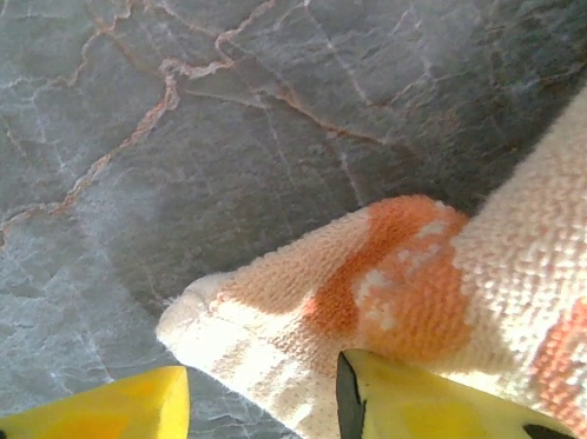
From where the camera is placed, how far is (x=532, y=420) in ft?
0.22

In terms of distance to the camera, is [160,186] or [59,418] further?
[160,186]

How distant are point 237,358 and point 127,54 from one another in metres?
0.07

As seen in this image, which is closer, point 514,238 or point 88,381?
point 514,238

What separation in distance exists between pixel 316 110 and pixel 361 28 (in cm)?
1.7

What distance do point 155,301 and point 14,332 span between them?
0.04 meters

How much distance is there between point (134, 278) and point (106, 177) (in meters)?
0.02

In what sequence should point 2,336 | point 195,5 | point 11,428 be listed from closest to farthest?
point 11,428
point 195,5
point 2,336

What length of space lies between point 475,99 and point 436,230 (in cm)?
2.6

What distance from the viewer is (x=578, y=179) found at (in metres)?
0.08

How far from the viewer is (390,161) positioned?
9.4 cm

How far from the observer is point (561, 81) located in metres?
0.09

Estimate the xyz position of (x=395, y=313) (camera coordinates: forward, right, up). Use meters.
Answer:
(0.087, 0.018, -0.017)

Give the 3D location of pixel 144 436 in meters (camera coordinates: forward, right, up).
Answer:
(0.063, -0.021, -0.030)

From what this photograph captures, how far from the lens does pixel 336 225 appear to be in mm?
95

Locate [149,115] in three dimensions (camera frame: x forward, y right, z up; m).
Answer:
(0.092, -0.029, 0.021)

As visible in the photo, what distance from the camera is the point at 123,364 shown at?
0.11 meters

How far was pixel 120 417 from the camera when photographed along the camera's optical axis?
0.218 feet

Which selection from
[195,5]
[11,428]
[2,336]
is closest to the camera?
[11,428]

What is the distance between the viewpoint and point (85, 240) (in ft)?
0.33

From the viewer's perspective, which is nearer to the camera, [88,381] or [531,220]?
[531,220]

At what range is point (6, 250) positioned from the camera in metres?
0.10

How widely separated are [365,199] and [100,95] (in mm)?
58
